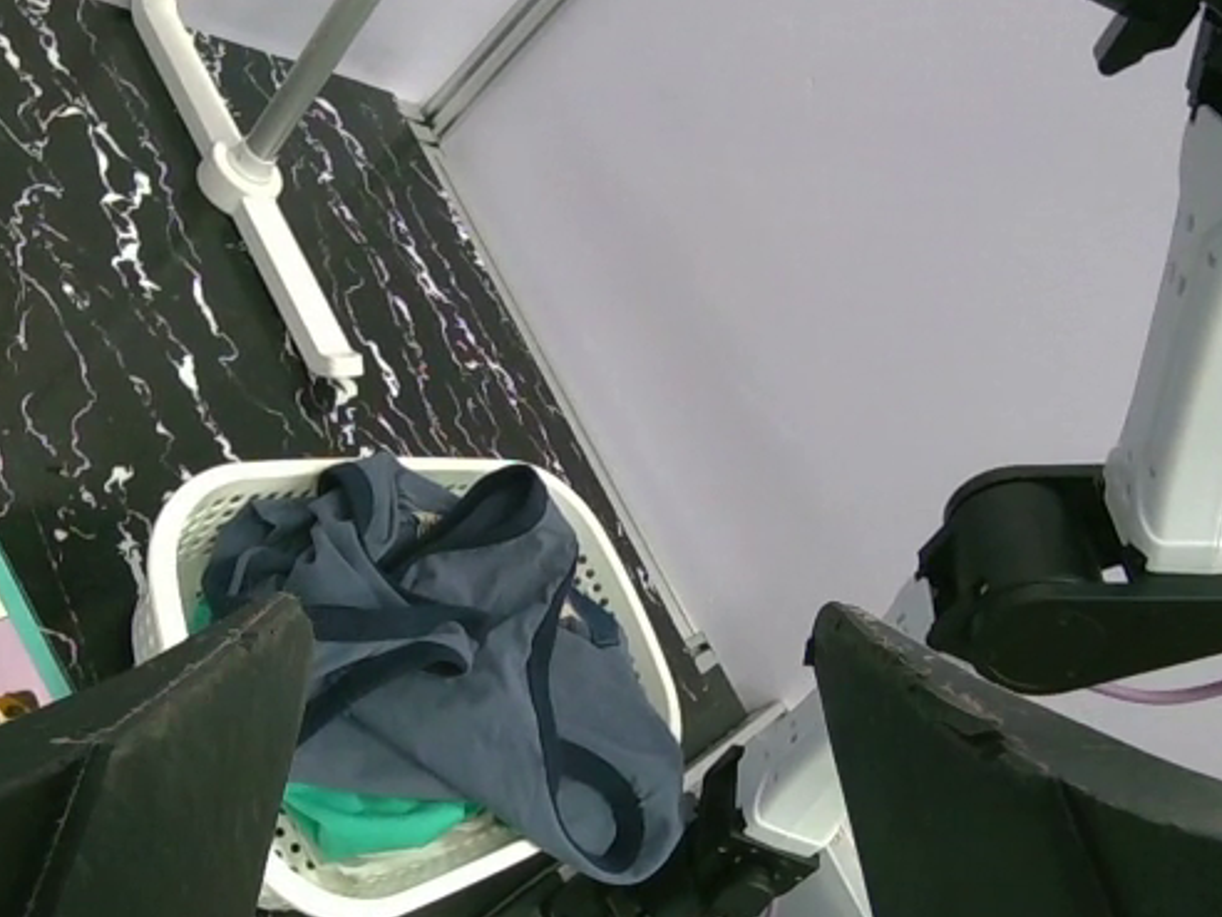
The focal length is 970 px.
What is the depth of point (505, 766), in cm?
51.9
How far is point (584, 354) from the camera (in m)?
1.029
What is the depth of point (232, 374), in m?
0.655
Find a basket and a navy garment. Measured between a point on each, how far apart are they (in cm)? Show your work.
Basket: pixel (381, 888), depth ≈ 46.6 cm
Navy garment: pixel (473, 682), depth ≈ 53.1 cm
Gap in the image plane ≈ 9.5 cm
Depth gap = 53.1 - 46.6 = 6.5 cm
Total distance = sqrt(gap in the image plane^2 + depth gap^2) = sqrt(9.5^2 + 6.5^2) = 11.5 cm
